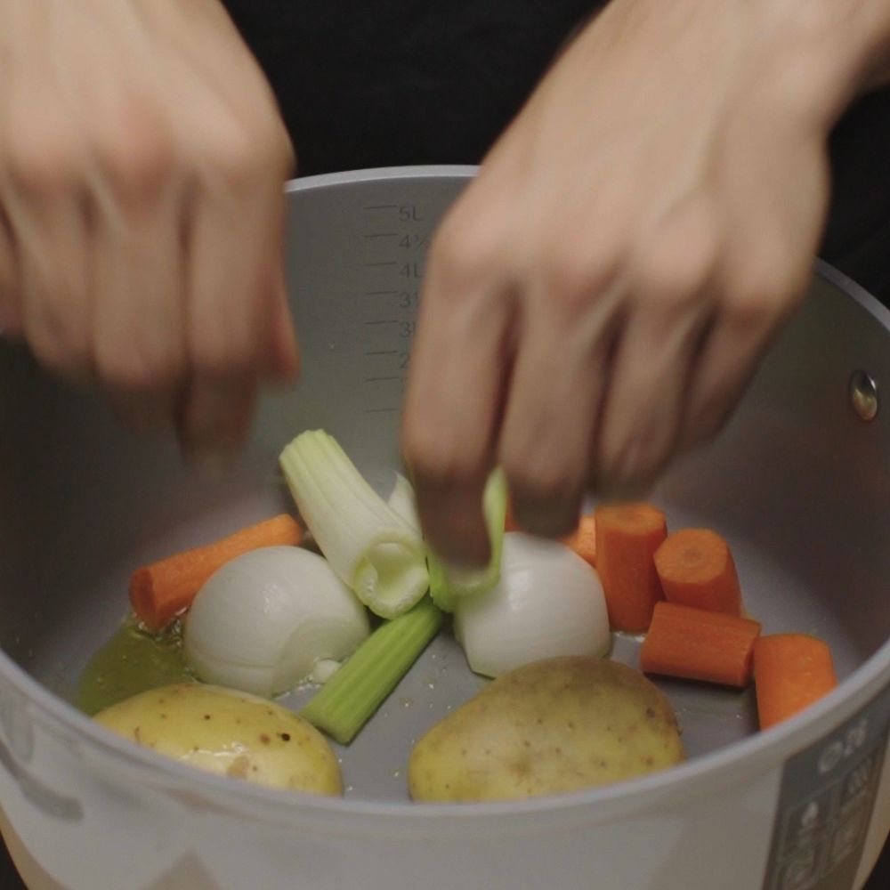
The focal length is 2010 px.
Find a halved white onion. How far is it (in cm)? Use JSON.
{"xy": [271, 621], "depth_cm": 65.2}
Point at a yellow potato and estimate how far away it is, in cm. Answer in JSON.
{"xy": [546, 734], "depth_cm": 59.2}
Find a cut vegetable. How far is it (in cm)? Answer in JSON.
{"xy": [355, 526], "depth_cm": 67.3}
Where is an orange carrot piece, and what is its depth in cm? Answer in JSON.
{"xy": [198, 567], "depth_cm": 68.5}
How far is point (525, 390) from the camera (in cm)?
48.8
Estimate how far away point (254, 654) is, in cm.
65.0
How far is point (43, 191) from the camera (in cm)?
49.2
